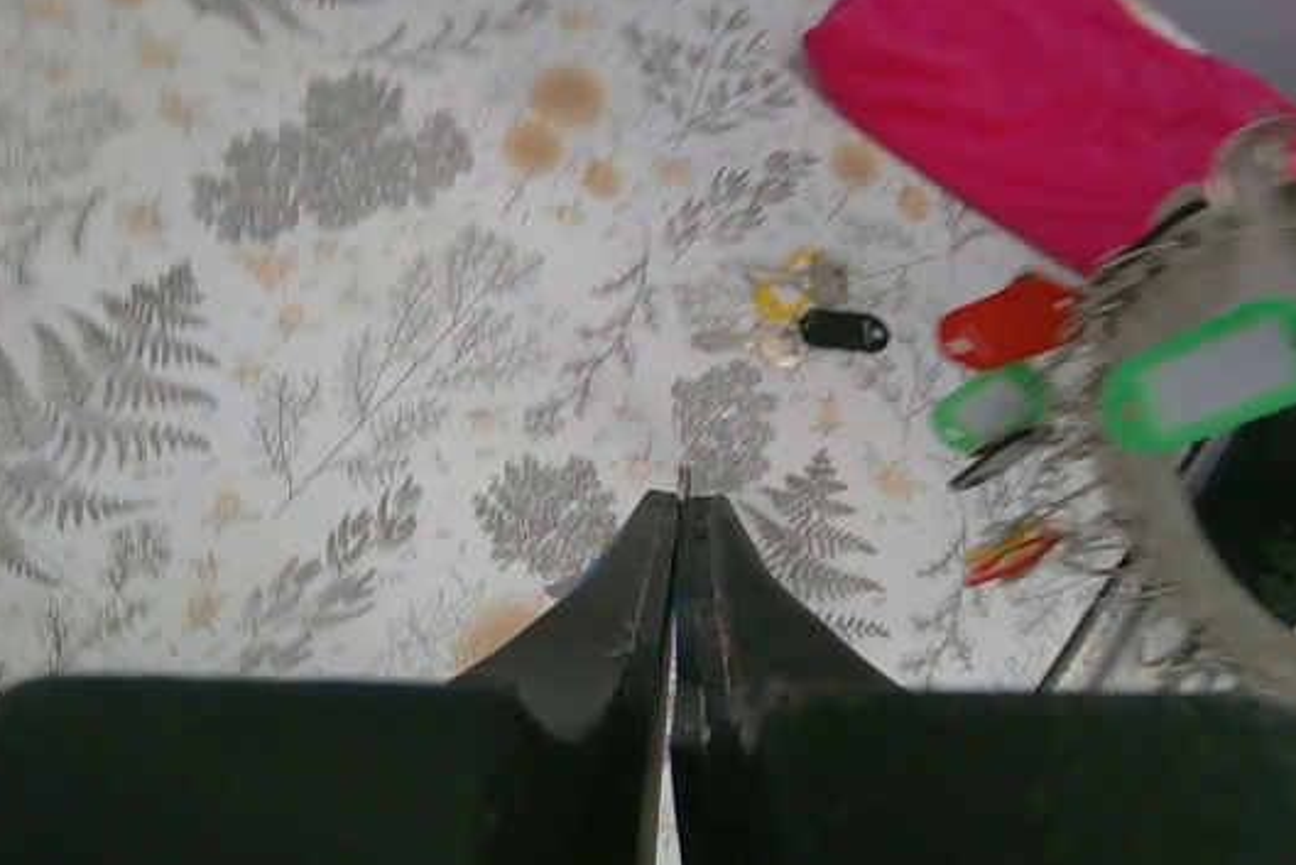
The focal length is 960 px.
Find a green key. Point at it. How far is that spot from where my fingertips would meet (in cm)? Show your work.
Where the fingertips would meet: pixel (672, 514), depth ≈ 14.9 cm
Green key: pixel (1265, 356), depth ≈ 17.9 cm
Forward = object depth − fingertip depth = 17.9 − 14.9 = 3.0 cm
Right of the fingertips ≈ 11.1 cm
Down from the fingertips ≈ -2.6 cm
Total distance = √(forward² + right² + down²) = √(3.0² + 11.1² + (-2.6)²) = 11.8 cm
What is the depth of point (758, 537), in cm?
42.7
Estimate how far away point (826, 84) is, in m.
0.537
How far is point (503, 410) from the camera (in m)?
0.423
